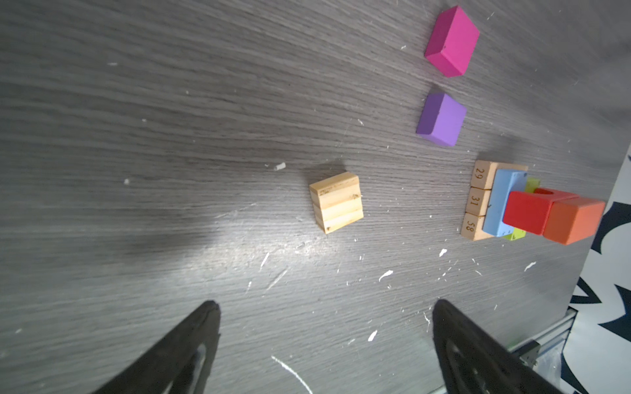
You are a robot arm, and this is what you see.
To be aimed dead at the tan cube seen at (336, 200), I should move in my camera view up.
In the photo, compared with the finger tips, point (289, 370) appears lower.
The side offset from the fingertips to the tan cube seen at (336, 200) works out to 0.010 m to the right.
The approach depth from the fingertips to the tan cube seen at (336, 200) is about 0.059 m.
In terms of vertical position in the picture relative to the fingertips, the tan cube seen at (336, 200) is further up.
